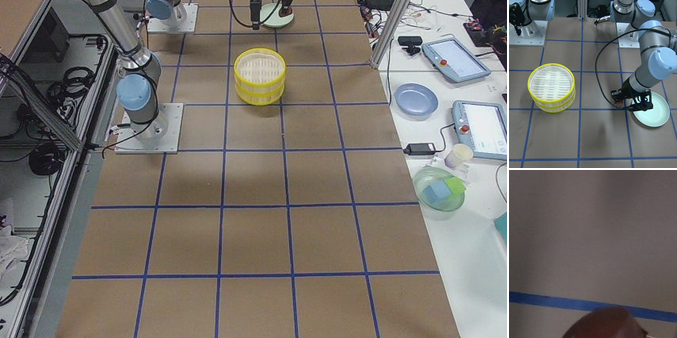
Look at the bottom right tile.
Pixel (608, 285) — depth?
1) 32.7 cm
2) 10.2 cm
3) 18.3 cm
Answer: 1)
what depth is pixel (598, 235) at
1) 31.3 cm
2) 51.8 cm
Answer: 1)
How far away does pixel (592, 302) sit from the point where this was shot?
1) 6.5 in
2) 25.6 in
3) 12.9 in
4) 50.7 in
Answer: 3)
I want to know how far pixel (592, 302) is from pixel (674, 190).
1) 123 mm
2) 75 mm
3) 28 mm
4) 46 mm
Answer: 1)
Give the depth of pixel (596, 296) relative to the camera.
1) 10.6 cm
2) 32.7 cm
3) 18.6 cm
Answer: 2)
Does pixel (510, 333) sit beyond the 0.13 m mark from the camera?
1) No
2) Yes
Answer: 2)
